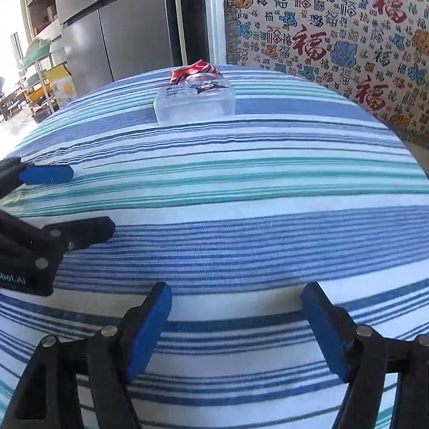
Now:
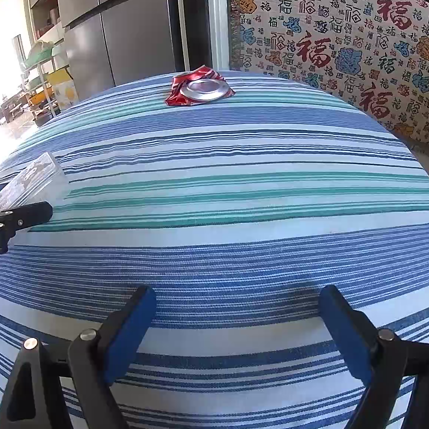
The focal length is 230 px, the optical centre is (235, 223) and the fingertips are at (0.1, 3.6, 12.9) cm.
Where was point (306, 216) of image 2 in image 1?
[294, 196]
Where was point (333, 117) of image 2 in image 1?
[325, 108]
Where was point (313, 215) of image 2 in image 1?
[301, 195]
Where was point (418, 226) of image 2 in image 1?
[404, 207]
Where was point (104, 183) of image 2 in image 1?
[107, 170]
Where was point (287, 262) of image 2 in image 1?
[276, 236]
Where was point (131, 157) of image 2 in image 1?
[133, 146]
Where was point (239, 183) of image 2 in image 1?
[232, 167]
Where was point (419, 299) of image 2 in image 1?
[404, 274]
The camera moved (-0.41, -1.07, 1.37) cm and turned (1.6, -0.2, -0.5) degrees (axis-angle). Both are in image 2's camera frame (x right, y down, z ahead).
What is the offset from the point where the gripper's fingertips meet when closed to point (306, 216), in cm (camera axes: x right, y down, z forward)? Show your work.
Same point in image 1: (294, 196)
Lens distortion: too large to triangulate
Estimated depth ≈ 15.5 cm
Right of the camera ≈ 5.0 cm
Down from the camera ≈ -0.5 cm
From the fingertips = (right, down, depth) - fingertips = (5.0, -0.5, 15.5) - (0.1, 3.6, 12.9) = (4.9, -4.1, 2.6) cm
Between the fingers? no
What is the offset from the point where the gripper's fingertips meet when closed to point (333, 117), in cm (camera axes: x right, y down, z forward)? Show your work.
Same point in image 1: (325, 108)
Lens distortion: too large to triangulate
Estimated depth ≈ 26.1 cm
Right of the camera ≈ 13.0 cm
Down from the camera ≈ -14.1 cm
From the fingertips = (right, down, depth) - fingertips = (13.0, -14.1, 26.1) - (0.1, 3.6, 12.9) = (12.9, -17.7, 13.2) cm
Between the fingers? no
